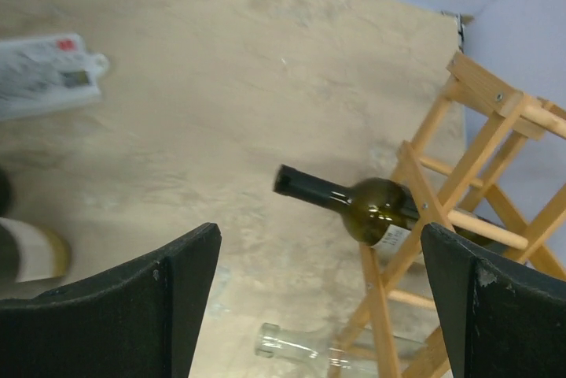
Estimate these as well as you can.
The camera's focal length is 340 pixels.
Is the horizontal gap from the wine bottle located at 374,204 to the left edge bigger than half the image width?
Yes.

If the image were rotated by four quarter turns, would the wine rack located at 524,116 sit on the right or left?
Right.

Imagine arms parked at each side of the frame. Which arm, left or right, would need to stretch more to reach the wine rack located at 524,116?
Left.

